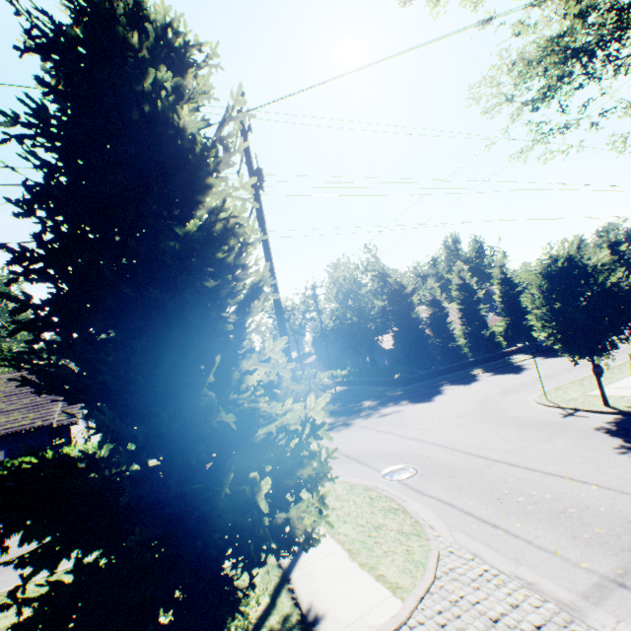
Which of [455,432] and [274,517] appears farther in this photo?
[455,432]

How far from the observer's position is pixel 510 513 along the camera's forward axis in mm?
6629

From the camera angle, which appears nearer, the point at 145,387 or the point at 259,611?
the point at 145,387

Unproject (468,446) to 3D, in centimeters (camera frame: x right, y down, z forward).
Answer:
(525, 448, 1081)

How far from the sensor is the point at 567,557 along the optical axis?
514 cm

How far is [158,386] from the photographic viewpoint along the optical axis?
5.22m

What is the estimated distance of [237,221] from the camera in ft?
19.7

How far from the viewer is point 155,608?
414cm

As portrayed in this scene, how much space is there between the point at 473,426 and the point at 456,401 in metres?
5.13

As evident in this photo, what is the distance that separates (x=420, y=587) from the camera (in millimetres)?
5070

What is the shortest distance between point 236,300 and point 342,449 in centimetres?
1058

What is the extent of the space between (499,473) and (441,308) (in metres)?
24.7

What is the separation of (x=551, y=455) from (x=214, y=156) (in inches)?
450

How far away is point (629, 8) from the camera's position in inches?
503

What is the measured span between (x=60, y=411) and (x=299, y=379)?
3824cm

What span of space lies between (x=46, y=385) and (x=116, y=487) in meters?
1.80

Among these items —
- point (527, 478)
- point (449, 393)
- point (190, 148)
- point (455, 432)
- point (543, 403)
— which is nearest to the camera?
point (190, 148)

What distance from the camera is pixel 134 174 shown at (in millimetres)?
5598

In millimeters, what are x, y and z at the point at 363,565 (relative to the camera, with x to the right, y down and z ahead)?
(889, 4645, 5863)

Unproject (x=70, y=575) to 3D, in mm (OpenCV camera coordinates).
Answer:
(-6003, 6366, 7730)

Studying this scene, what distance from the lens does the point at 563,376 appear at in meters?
18.5

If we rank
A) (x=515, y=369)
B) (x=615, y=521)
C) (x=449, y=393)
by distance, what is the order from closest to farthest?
1. (x=615, y=521)
2. (x=449, y=393)
3. (x=515, y=369)
